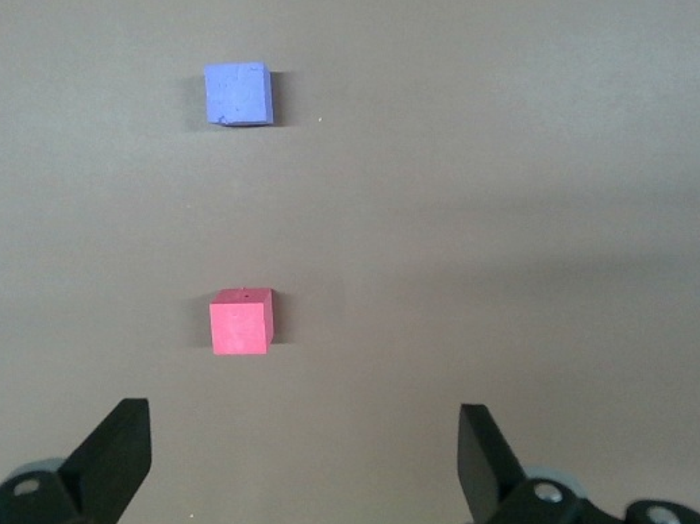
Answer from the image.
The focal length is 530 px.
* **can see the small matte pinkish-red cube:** Yes.
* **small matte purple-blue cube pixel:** (238, 95)
